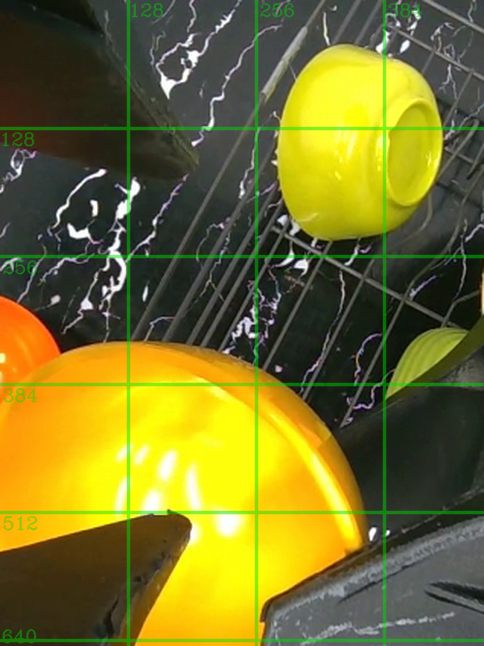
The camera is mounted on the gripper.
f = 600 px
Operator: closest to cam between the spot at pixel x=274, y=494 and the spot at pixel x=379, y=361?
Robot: the spot at pixel x=274, y=494
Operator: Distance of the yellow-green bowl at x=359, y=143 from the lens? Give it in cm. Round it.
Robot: 31cm
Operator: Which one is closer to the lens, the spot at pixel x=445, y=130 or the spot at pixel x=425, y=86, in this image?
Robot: the spot at pixel x=425, y=86
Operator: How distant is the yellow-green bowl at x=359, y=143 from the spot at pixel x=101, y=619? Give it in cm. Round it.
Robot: 27cm
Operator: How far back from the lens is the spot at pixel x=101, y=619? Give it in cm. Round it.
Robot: 9cm
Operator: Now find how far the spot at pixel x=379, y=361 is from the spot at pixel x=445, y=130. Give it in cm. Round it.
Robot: 18cm
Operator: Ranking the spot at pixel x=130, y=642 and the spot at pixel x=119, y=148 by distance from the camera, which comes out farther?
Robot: the spot at pixel x=119, y=148
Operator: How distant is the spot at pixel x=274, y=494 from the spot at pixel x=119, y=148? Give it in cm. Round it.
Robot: 11cm
